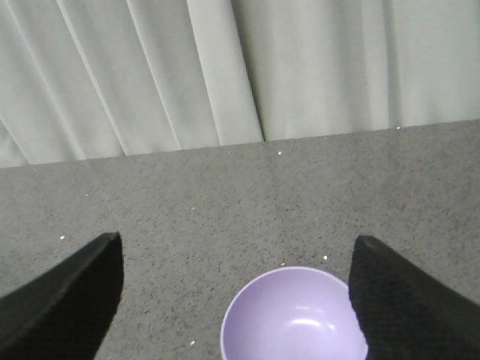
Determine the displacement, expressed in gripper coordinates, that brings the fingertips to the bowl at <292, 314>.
right 5.7 centimetres, down 20.7 centimetres, forward 20.2 centimetres
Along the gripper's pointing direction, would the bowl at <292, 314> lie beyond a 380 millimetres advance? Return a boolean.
false
